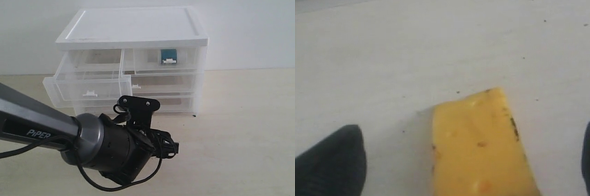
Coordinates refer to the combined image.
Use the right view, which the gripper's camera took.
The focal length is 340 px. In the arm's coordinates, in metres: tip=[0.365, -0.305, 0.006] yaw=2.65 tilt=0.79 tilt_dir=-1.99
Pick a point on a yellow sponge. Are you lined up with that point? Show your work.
Yellow sponge: pixel (485, 185)
Spot straight below the gripper: (478, 169)
Error right in the image ≈ 0.003 m
Error up in the image ≈ -0.008 m
Image right, in the arm's axes = (cos(yaw), sin(yaw)) = (cos(2.65), sin(2.65)) = (-0.882, 0.472)
Image up, in the arm's axes = (-sin(yaw), cos(yaw)) = (-0.472, -0.882)
Move = error right * image right + error up * image up = 0.003 * (-0.882, 0.472) + (-0.008) * (-0.472, -0.882) = (0.001, 0.008) m
New position = tip + move = (0.365, -0.305) + (0.001, 0.008) = (0.366, -0.297) m
Distance to move = sqrt(0.001^2 + 0.008^2) = 0.008 m
Lined up (within 0.02 m)? 0.008 < 0.02, so yes
